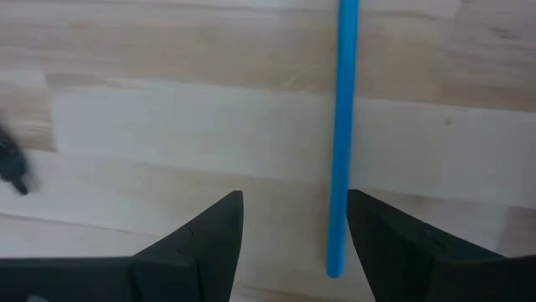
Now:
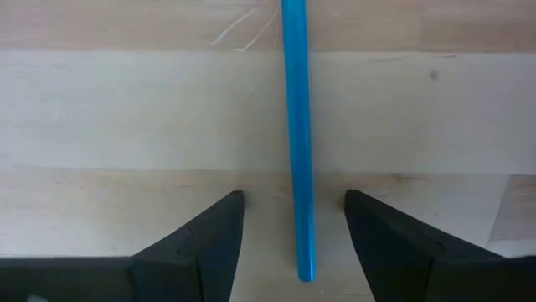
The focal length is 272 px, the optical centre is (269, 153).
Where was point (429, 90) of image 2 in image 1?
[444, 132]
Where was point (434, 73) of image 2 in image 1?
[449, 120]
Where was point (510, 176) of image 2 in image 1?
[511, 207]
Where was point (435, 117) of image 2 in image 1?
[448, 153]
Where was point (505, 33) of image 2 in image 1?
[506, 95]
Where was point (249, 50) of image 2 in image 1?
[308, 93]
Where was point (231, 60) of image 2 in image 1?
[294, 99]
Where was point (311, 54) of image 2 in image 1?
[354, 99]
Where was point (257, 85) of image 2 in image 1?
[311, 118]
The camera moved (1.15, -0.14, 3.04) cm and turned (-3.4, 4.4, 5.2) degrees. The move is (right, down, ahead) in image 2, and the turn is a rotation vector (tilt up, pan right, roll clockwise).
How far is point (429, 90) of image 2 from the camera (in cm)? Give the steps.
Match in image 1: (444, 132)
Lens distortion: small
Corrected for the turn = (444, 132) rotated by (3.4, -4.4, -5.2) degrees = (414, 103)
Parallax in x = 414 − 429 = -15 px
Pixels from centre = 414 − 269 = 145 px
Depth = (focal length × move right − pixels from centre × move ahead) ÷ parallax = (272 × 1.15 − 145 × 3.04) ÷ (-15) = (312.8 − 440.8) ÷ (-15) = -128 ÷ (-15) = 8.5 cm
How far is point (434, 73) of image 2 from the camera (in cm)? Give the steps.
Match in image 1: (449, 120)
Lens distortion: small
Corrected for the turn = (449, 120) rotated by (3.4, -4.4, -5.2) degrees = (418, 91)
Parallax in y = 91 − 73 = 18 px
Pixels from centre = 91 − 153 = -62 px
Depth = (focal length × move down − pixels from centre × move ahead) ÷ parallax = (272 × (-0.14) − (-62) × 3.04) ÷ 18 = (-38.08 − (-188.48)) ÷ 18 = 150.4 ÷ 18 = 8.4 cm
